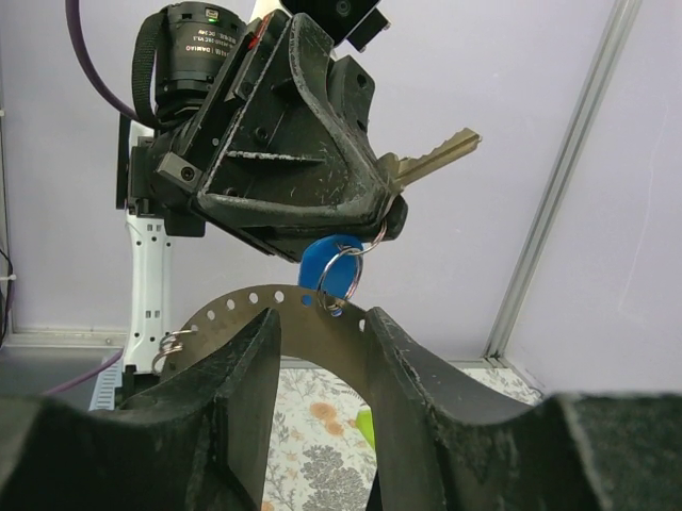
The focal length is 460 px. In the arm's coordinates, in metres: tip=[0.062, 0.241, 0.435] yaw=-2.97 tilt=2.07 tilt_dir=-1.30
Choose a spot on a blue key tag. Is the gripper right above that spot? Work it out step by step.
Blue key tag: at (324, 247)
Where the gripper would land: (321, 317)
Error right in the image ≈ -0.003 m
Error up in the image ≈ 0.005 m
Image right, in the arm's axes = (cos(yaw), sin(yaw)) = (cos(-2.97), sin(-2.97)) = (-0.985, -0.171)
Image up, in the arm's axes = (-sin(yaw), cos(yaw)) = (0.171, -0.985)
Move = error right · image right + error up · image up = -0.003 · (-0.985, -0.171) + 0.005 · (0.171, -0.985) = (0.004, -0.004) m
Goal = tip + move = (0.062, 0.241) + (0.004, -0.004) = (0.066, 0.237) m
Distance to move = √(0.004² + (-0.004)²) = 0.006 m
Lined up (within 0.02 m)? 0.006 < 0.02, so yes
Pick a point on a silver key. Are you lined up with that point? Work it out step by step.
Silver key: at (408, 169)
Where the gripper would land: (321, 317)
Error right in the image ≈ 0.017 m
Error up in the image ≈ 0.005 m
Image right, in the arm's axes = (cos(yaw), sin(yaw)) = (cos(-2.97), sin(-2.97)) = (-0.985, -0.171)
Image up, in the arm's axes = (-sin(yaw), cos(yaw)) = (0.171, -0.985)
Move = error right · image right + error up · image up = 0.017 · (-0.985, -0.171) + 0.005 · (0.171, -0.985) = (-0.016, -0.008) m
Goal = tip + move = (0.062, 0.241) + (-0.016, -0.008) = (0.046, 0.233) m
Distance to move = √((-0.016)² + (-0.008)²) = 0.018 m
Lined up (within 0.02 m)? 0.018 < 0.02, so yes
